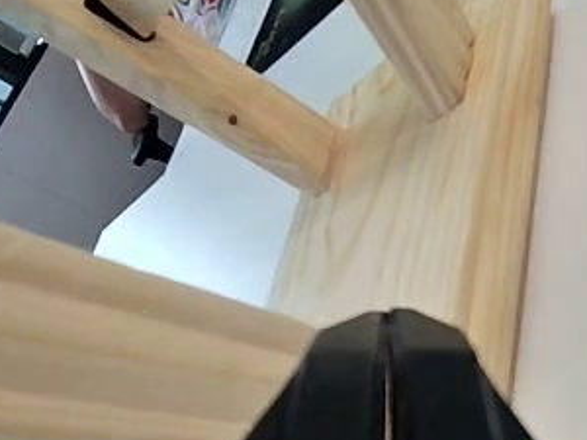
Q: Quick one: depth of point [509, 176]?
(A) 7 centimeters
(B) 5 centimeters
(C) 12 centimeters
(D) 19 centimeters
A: (D) 19 centimeters
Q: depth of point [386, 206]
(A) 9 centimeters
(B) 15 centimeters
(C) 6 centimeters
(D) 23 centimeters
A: (D) 23 centimeters
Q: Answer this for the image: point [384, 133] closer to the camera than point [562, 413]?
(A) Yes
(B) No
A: (B) No
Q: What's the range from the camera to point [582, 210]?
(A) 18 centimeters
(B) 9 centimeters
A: (A) 18 centimeters
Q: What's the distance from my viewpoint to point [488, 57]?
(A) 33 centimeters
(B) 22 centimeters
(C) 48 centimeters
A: (B) 22 centimeters
